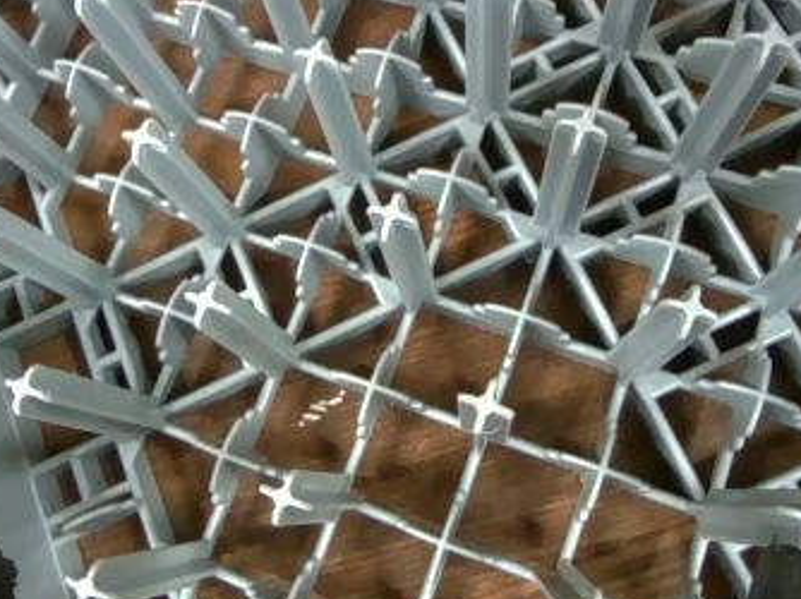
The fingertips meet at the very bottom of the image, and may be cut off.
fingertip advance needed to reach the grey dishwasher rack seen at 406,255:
0.132 m
